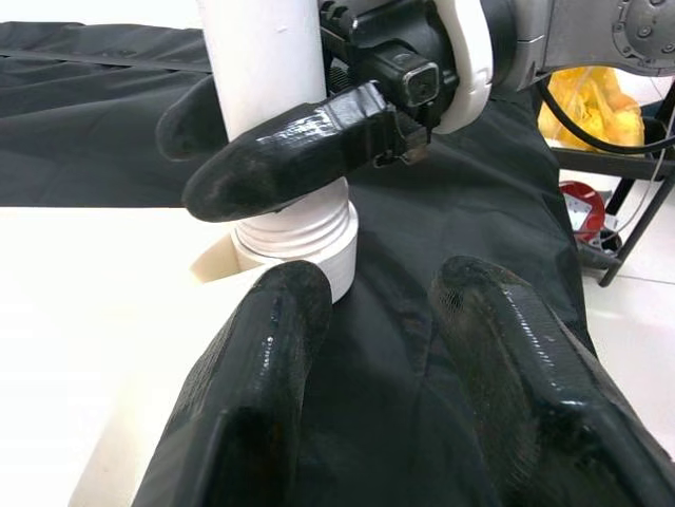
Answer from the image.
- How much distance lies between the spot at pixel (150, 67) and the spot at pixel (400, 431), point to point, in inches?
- ~12.4 in
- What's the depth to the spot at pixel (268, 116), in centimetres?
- ~12.7 cm
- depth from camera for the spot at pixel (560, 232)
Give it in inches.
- ~9.1 in
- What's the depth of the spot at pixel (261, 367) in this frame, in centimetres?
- ~6.1 cm
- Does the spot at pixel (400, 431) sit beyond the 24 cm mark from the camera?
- No
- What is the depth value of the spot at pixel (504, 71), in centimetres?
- ~16.2 cm
